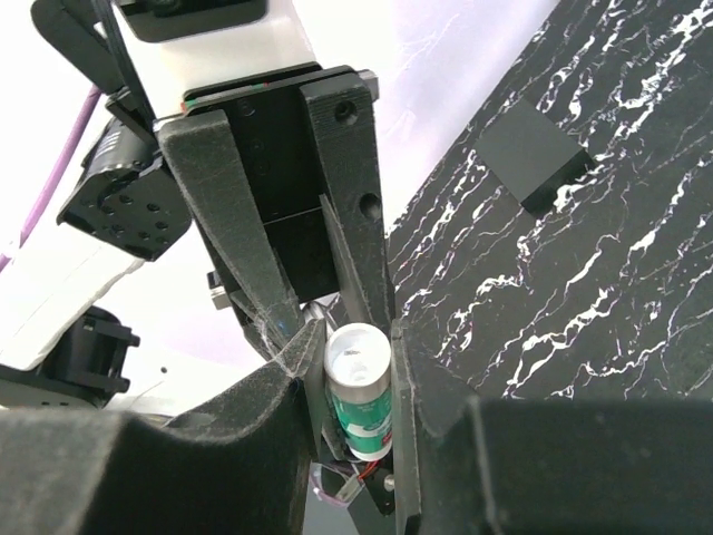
Between the surface at (x=676, y=39) and the surface at (x=175, y=265), the more distant from the lens is the surface at (x=175, y=265).
The distance between the lens and the surface at (x=623, y=339) is 46.4 centimeters.
The depth at the surface at (x=143, y=71) is 15.9 centimeters.
